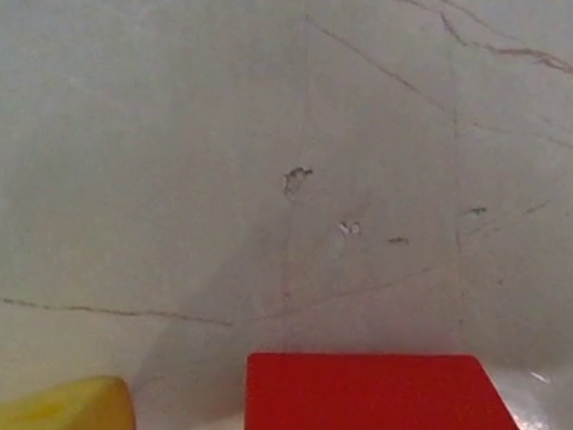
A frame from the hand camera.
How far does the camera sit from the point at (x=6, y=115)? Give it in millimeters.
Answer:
85 millimeters
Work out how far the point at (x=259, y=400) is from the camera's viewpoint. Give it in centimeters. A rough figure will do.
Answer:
8 centimeters
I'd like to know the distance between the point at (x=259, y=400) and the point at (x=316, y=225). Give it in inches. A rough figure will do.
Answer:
1 inch
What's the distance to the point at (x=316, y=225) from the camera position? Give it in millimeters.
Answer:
91 millimeters
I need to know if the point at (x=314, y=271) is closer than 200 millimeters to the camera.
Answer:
yes
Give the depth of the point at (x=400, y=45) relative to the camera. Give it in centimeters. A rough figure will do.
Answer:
8 centimeters
